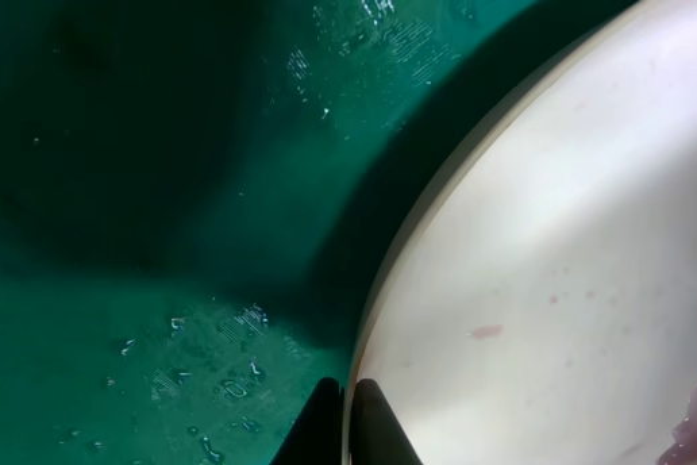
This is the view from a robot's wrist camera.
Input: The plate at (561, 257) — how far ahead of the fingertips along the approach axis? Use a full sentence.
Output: Looking down the gripper's axis, the fingertips are behind the plate at (561, 257) by 0.7 inches.
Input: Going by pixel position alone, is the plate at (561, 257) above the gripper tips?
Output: Yes.
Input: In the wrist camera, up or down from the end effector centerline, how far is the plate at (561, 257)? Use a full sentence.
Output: According to the wrist camera, the plate at (561, 257) sits relative to the claw's center line at 1.0 inches up.
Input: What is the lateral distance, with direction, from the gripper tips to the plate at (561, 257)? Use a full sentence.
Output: The left/right displacement of the plate at (561, 257) relative to the tool tip is 2.0 inches to the right.
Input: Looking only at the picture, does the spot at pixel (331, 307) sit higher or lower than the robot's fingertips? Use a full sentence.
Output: In the picture, the spot at pixel (331, 307) appears higher than the robot's fingertips.
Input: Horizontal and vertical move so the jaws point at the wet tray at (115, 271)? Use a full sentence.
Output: The sideways and vertical offset from the gripper's axis to the wet tray at (115, 271) is 1.8 inches to the left and 1.2 inches up.
